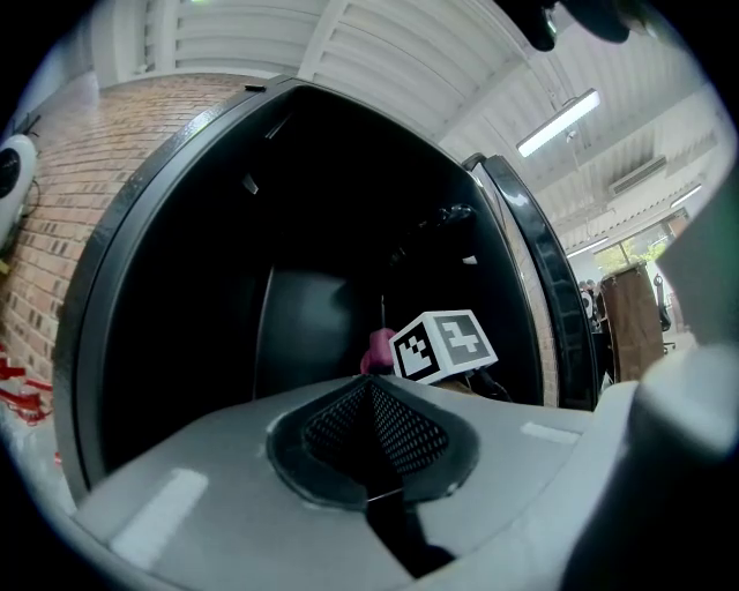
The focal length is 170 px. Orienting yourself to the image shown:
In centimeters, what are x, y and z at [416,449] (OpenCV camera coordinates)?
(2.3, 7.4, 6.4)

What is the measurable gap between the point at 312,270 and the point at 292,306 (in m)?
0.10

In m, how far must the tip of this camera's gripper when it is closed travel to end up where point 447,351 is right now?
0.07

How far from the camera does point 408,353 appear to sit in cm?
17.6

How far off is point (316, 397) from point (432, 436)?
5.4cm

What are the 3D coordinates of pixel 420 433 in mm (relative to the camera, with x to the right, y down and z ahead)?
(23, 63, 63)

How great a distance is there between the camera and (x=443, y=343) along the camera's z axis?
0.15 meters

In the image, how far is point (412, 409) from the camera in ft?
0.23

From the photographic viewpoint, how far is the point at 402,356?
0.18m

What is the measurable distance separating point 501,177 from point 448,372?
12.44 inches

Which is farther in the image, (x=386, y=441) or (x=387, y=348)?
(x=387, y=348)

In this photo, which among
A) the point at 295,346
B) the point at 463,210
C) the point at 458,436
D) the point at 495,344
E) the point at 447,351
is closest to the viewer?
the point at 458,436

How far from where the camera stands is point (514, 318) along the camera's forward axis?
0.18 m

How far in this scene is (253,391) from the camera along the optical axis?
9.94 inches

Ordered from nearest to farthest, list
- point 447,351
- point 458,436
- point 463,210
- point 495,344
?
1. point 458,436
2. point 447,351
3. point 495,344
4. point 463,210

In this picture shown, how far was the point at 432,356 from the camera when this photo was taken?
14.9 centimetres

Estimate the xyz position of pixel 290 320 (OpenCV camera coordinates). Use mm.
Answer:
(-157, 56, 333)

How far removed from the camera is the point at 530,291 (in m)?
0.18

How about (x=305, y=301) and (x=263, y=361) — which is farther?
(x=305, y=301)

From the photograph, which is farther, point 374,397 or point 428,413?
point 374,397

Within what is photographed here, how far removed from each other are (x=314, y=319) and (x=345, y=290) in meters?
0.10

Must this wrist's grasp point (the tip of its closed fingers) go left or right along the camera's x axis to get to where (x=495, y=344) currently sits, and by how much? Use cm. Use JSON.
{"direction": "right", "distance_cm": 16.4}

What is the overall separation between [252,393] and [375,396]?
283 millimetres

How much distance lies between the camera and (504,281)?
7.93 inches

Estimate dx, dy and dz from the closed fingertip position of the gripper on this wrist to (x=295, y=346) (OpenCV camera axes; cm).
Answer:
(-15.3, 5.4, 21.2)

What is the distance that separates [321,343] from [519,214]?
41.5 cm

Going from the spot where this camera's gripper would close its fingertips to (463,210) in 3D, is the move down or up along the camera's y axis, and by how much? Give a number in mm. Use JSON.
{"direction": "up", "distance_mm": 187}
